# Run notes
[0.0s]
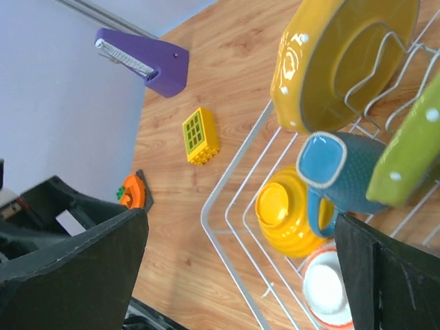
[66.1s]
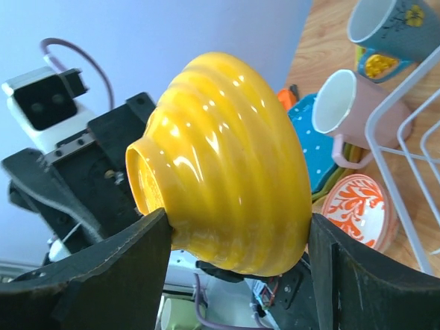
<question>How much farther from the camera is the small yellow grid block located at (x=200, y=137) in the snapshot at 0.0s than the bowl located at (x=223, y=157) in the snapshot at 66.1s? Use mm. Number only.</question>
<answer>494</answer>
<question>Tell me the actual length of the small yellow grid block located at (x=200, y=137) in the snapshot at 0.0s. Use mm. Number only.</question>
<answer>111</answer>
